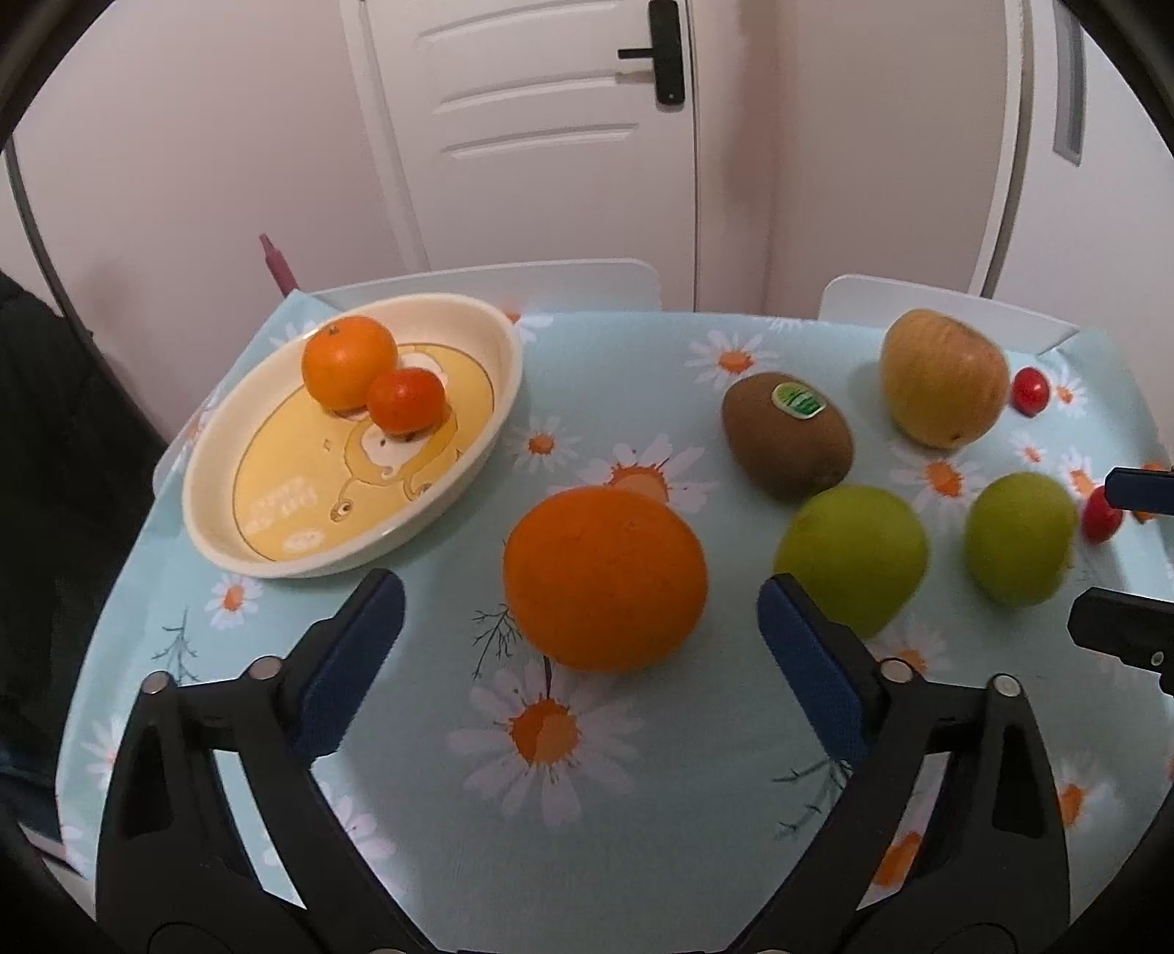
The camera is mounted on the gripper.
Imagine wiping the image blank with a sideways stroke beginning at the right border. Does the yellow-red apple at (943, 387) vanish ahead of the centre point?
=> yes
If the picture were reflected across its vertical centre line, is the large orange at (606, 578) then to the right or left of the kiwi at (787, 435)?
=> right
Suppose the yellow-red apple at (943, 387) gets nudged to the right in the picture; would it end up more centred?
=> no
